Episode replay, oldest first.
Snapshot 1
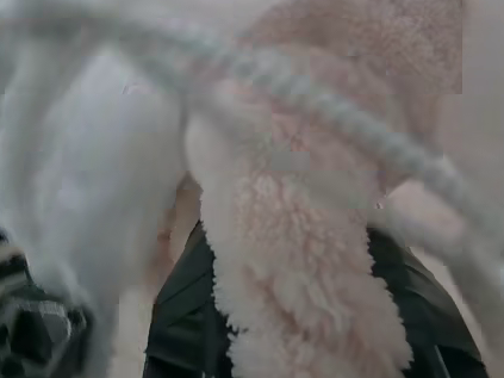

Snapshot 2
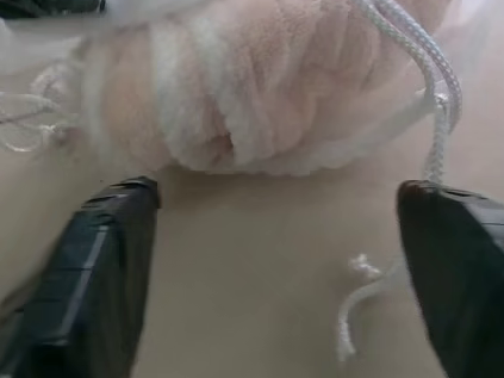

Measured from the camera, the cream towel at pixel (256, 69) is twelve centimetres away.
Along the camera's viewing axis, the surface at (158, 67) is twelve centimetres out.
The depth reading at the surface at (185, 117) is thirteen centimetres.
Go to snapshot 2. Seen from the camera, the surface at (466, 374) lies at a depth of eight centimetres.
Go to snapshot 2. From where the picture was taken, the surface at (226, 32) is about twelve centimetres away.
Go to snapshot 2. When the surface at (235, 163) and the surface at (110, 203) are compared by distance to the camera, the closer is the surface at (110, 203).
